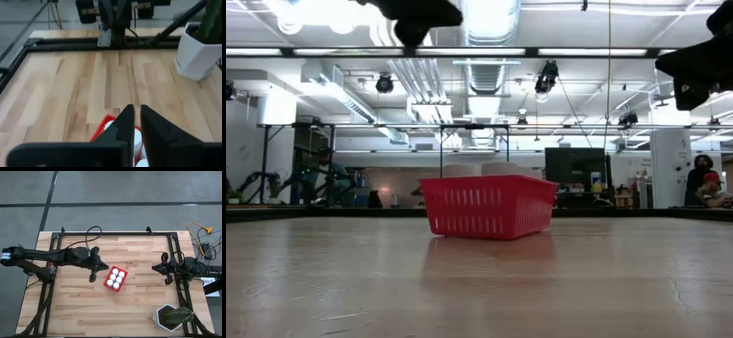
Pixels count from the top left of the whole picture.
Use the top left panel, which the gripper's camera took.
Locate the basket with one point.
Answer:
(98, 133)

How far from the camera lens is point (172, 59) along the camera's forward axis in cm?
55.1

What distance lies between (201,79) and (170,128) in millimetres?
487

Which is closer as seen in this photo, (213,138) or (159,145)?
(159,145)

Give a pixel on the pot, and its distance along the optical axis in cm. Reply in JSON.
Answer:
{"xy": [204, 51], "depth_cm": 38.2}

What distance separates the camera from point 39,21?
9.436ft

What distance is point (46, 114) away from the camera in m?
0.420

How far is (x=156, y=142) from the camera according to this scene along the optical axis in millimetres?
66

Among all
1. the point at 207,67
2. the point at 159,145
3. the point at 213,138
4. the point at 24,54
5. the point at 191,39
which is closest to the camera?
the point at 159,145

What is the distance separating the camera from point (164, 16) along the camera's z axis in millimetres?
2596

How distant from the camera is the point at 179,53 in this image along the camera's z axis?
1.527 ft

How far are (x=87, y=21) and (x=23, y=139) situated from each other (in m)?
0.333

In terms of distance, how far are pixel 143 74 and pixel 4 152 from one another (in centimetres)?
42.5

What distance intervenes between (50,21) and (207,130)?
309.6 cm

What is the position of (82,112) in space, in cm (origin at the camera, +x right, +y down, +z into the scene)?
(-7.8, 7.9, 41.5)

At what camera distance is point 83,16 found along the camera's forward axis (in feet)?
1.267

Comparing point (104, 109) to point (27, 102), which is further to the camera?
point (27, 102)

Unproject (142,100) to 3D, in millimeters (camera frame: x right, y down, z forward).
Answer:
(92, 50, 429)

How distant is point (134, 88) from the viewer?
46.4cm
